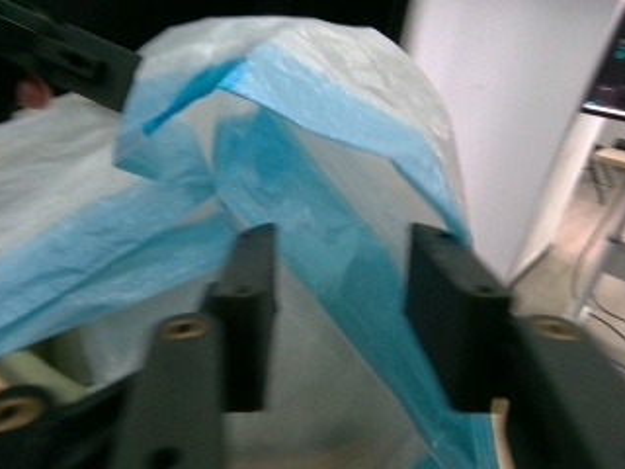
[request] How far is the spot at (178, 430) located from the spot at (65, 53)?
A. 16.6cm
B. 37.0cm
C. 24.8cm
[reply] A
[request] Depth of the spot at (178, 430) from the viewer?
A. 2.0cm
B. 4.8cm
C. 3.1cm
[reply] B
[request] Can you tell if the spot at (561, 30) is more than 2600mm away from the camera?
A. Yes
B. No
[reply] B
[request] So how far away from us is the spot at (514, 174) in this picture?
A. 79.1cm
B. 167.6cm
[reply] B
